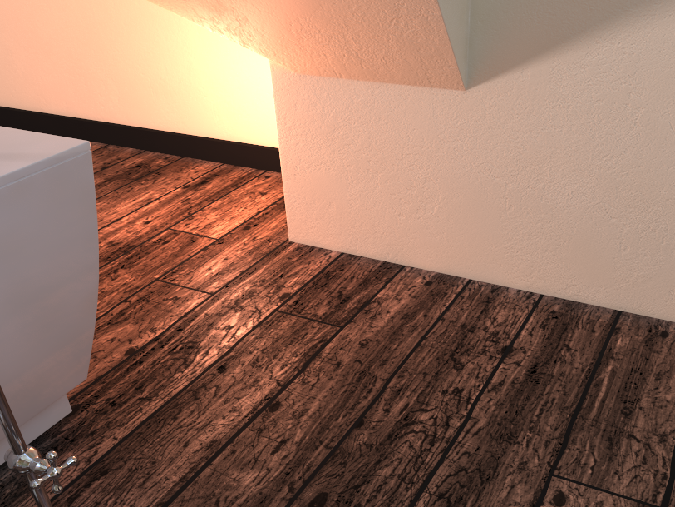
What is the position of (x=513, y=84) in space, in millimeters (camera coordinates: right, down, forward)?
(428, -410, 1789)

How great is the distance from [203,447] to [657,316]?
1200 mm

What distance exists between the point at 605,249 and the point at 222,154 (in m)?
1.72

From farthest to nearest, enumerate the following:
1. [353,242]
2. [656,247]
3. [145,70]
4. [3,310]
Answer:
[145,70] > [353,242] > [656,247] > [3,310]

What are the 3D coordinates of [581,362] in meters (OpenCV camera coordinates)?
(0.59, 0.26, 1.75)

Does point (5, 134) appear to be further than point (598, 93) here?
No

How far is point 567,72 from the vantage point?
5.61ft

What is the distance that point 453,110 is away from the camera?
74.8 inches

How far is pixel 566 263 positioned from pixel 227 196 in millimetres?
1334

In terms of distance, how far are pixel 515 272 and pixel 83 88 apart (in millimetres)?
2209

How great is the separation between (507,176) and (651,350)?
0.57 meters

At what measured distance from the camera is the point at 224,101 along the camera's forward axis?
2.97m

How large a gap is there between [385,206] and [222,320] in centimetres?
57

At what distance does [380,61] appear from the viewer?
6.16 ft

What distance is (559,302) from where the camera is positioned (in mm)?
1995

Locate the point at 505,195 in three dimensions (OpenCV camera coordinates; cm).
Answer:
(45, -15, 194)

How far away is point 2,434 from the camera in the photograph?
147cm

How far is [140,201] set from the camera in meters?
2.77

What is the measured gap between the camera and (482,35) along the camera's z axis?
5.82 ft

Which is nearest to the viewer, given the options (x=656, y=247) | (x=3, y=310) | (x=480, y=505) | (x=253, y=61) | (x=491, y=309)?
(x=3, y=310)

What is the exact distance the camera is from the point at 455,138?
76.1 inches

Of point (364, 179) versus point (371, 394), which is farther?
point (364, 179)

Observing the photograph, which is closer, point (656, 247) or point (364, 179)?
point (656, 247)
